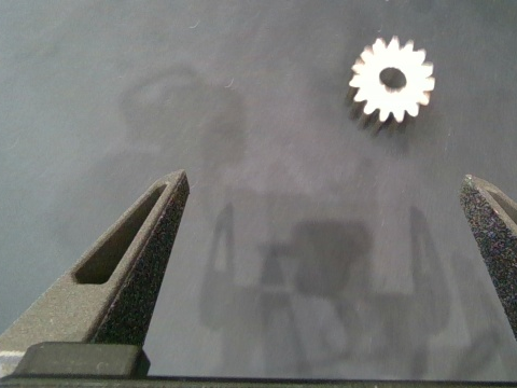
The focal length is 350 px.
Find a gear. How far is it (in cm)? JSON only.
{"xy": [392, 82], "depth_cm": 18.4}
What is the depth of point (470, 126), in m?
0.201
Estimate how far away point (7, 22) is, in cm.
20.5
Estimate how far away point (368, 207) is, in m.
0.196
